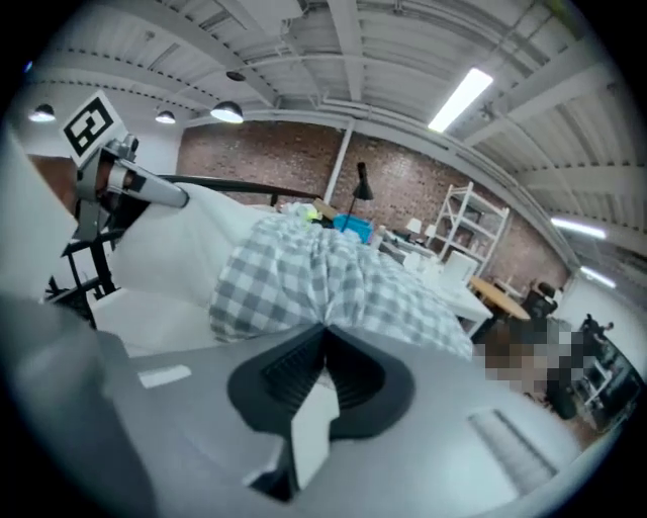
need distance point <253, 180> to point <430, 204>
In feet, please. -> ~12.5 ft.
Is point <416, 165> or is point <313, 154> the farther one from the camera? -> Point <313, 154>.
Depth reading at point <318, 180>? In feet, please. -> ~9.4 ft.
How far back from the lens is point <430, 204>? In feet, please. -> ~8.1 ft.
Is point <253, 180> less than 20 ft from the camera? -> Yes.
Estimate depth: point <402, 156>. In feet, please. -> ~7.8 ft.
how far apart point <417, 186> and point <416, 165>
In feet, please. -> ~1.3 ft.
